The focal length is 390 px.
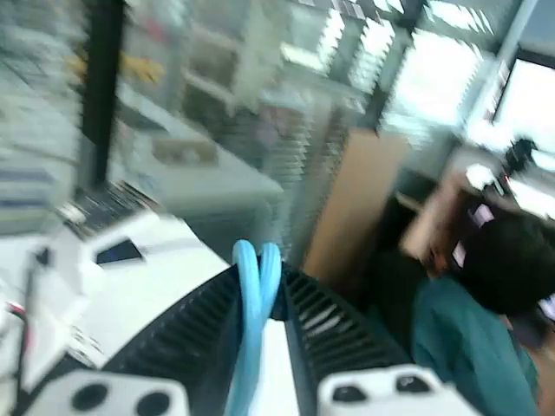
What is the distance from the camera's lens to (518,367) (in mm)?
806

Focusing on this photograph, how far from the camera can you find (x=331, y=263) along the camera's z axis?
4.923ft

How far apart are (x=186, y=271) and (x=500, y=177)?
0.86 metres

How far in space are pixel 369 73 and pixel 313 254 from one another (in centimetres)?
61.9

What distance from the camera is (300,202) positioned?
4.012 feet

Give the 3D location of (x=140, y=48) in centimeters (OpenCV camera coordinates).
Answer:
(-25.2, -27.7, 68.1)

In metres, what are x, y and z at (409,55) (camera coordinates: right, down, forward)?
(0.391, -0.482, 1.240)

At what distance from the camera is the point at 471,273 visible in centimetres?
85.1

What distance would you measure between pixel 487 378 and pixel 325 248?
71.3cm

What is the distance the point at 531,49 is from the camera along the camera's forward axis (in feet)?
5.84

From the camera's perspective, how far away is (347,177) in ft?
4.24

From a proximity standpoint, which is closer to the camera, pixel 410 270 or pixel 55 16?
pixel 55 16

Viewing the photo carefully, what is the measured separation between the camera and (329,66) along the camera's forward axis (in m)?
1.02

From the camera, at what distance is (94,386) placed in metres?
0.07

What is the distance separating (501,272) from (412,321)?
21.0cm

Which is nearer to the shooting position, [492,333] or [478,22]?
[492,333]

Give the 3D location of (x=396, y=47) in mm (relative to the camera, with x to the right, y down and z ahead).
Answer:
(331, -483, 1176)

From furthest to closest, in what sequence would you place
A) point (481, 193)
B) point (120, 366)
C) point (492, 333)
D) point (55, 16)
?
point (481, 193) > point (492, 333) > point (55, 16) > point (120, 366)

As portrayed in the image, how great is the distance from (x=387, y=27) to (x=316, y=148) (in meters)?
0.39

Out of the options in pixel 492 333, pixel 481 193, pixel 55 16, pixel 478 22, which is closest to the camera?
pixel 55 16

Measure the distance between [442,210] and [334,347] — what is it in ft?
3.84

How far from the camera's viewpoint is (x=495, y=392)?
0.77 m

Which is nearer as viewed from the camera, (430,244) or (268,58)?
(268,58)
